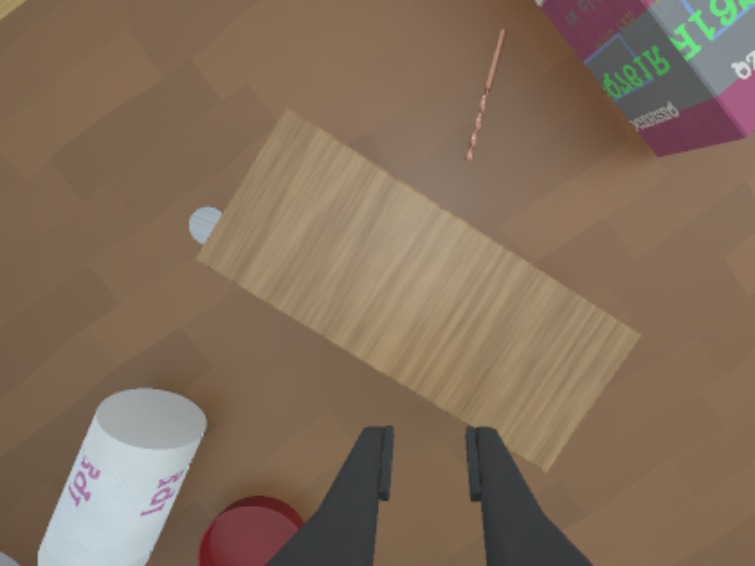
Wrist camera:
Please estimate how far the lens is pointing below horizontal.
80°

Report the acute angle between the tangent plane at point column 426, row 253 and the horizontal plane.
0°

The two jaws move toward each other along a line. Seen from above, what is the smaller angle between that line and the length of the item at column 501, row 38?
75°

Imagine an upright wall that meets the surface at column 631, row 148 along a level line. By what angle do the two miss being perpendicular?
0°

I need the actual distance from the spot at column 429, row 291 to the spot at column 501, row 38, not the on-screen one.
4.9 in

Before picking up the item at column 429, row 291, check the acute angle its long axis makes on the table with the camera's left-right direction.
32°

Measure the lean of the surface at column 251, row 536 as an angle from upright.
90°

